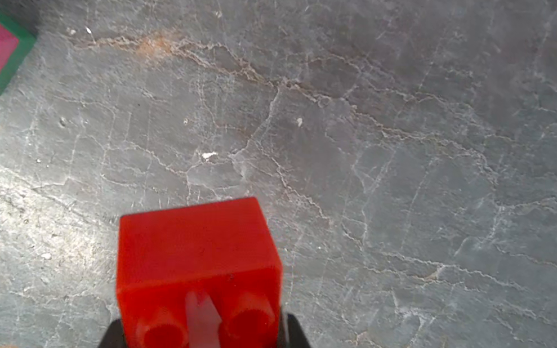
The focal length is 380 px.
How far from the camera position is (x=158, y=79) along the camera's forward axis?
0.165 metres

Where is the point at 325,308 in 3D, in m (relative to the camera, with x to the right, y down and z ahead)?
(0.023, 0.070, 0.234)

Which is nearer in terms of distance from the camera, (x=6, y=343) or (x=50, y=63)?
(x=50, y=63)

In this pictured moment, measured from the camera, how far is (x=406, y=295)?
0.247 meters

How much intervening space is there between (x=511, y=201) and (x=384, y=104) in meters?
0.097

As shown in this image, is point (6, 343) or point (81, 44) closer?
point (81, 44)

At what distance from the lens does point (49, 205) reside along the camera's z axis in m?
0.167

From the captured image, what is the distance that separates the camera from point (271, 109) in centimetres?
18.7

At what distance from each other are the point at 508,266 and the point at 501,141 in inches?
2.90

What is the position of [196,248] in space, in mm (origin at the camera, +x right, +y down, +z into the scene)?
(-17, 14, 77)

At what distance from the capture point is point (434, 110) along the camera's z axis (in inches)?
8.44

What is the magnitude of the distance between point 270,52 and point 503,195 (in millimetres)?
154

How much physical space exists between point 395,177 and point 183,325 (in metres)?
0.168

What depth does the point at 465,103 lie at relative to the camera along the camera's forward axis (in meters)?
0.219

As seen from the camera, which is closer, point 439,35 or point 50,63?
point 50,63

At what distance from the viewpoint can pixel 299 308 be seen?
0.750 feet

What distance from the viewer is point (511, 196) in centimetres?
24.6
